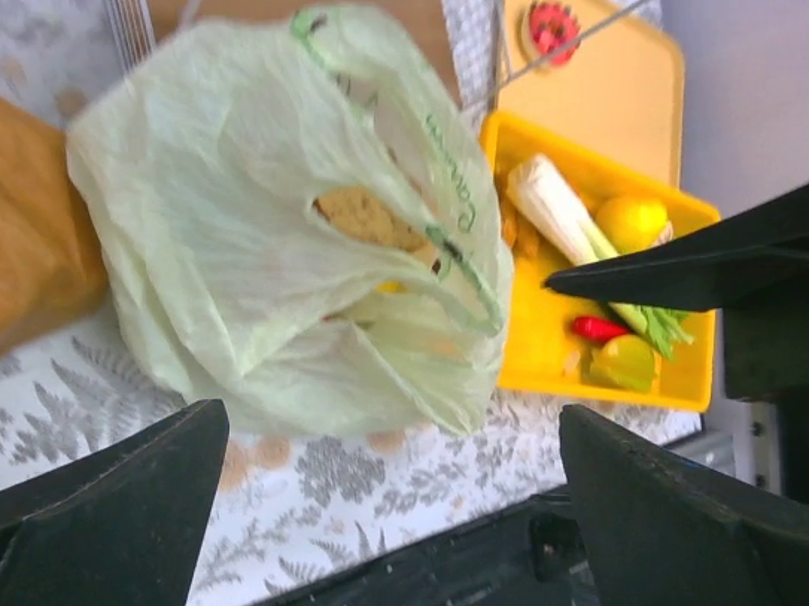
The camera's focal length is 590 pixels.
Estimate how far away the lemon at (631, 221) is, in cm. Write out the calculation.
Actual size ≈ 6.6 cm
Edges: (610, 238), (658, 201)
Size in pixels = sqrt((658 - 610)^2 + (238 - 201)^2) = 61 px
Depth = focal length * actual size / size in pixels = 590 * 6.6 / 61 = 63.8 cm
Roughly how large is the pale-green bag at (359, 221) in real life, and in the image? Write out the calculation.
Actual size ≈ 23.6 cm
Edges: (110, 282), (494, 189)
Size in pixels = sqrt((494 - 110)^2 + (282 - 189)^2) = 395 px
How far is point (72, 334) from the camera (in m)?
0.39
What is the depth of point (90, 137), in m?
0.28
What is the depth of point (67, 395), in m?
0.39
